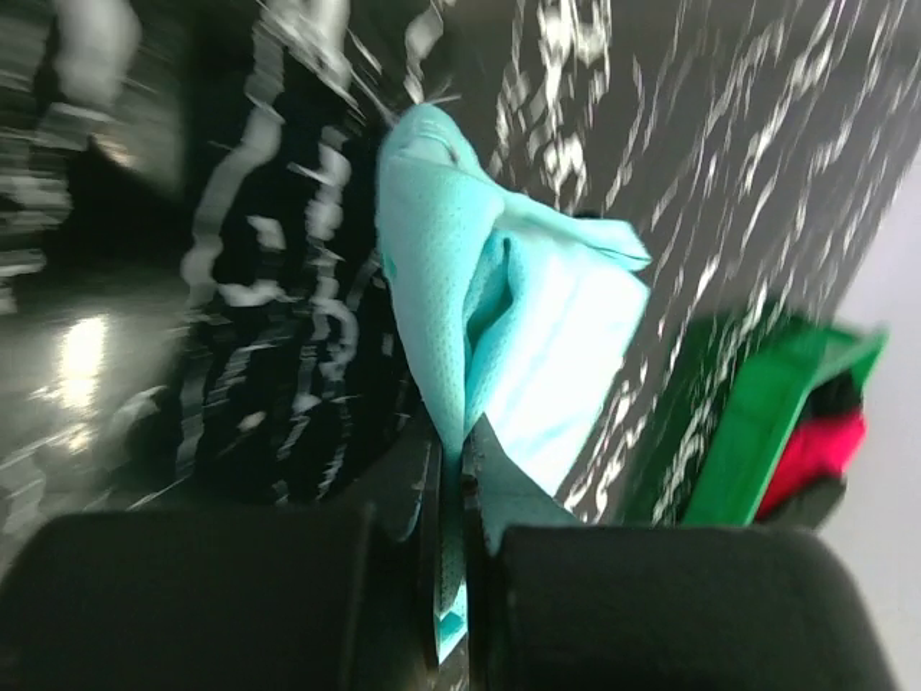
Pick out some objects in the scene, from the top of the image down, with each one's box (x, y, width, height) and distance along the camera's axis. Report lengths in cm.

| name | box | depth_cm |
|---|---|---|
| green plastic bin | [682, 321, 206, 204] | 49.3 |
| black cloth | [800, 371, 62, 51] | 61.7 |
| red cloth | [757, 410, 109, 108] | 58.8 |
| black cloth | [758, 475, 88, 55] | 58.6 |

